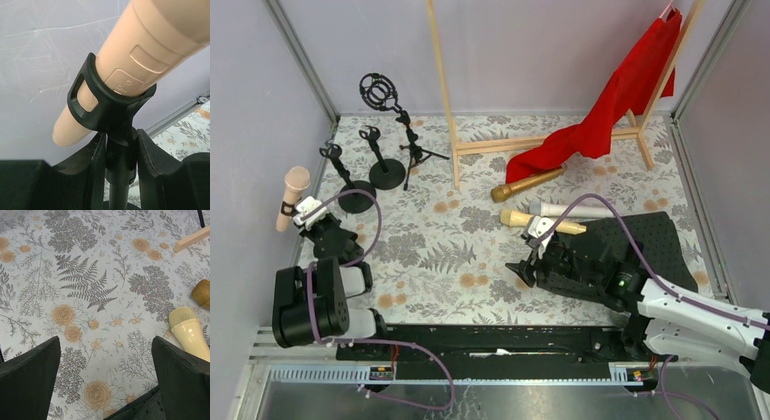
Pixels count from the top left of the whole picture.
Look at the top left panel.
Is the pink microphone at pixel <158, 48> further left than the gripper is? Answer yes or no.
No.
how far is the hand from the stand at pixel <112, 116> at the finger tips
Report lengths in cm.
4.4 centimeters.
